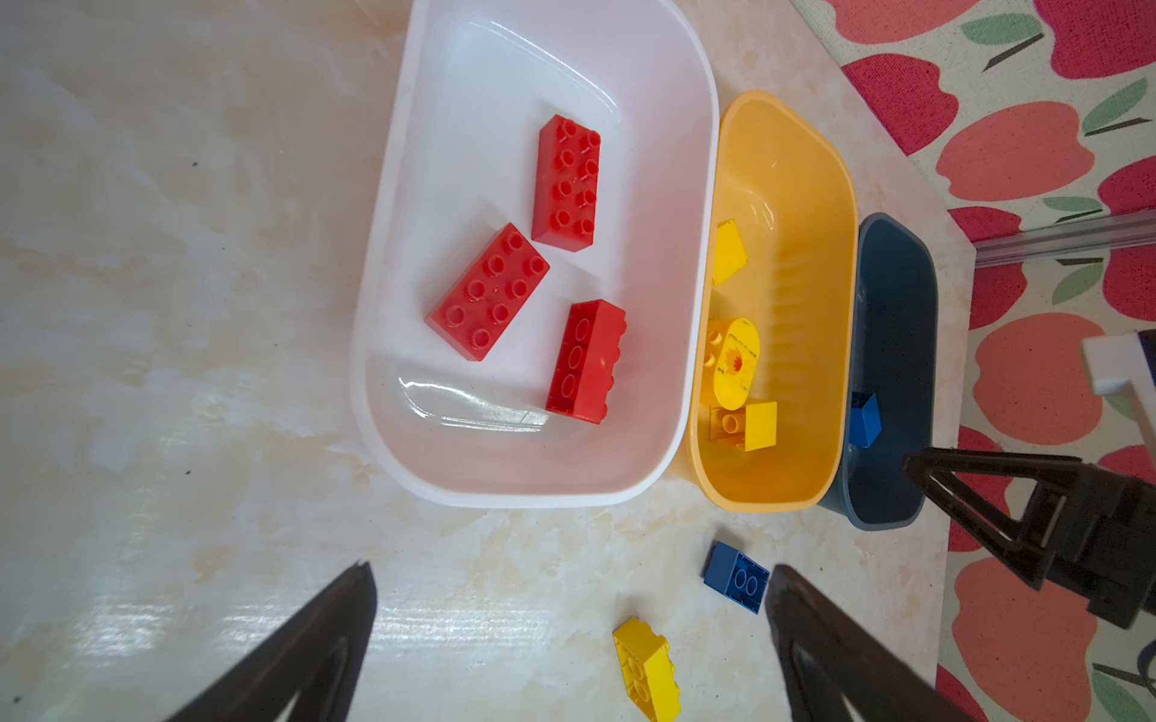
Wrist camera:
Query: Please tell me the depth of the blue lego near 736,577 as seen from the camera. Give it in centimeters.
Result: 30.5 cm
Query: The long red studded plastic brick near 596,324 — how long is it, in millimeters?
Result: 63 mm
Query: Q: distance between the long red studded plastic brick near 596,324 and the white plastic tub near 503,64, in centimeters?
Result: 14.9 cm
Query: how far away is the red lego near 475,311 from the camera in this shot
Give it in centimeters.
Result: 20.4 cm
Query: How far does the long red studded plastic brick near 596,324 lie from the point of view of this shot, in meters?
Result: 0.227 m
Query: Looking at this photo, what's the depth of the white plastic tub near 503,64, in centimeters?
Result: 23.1 cm
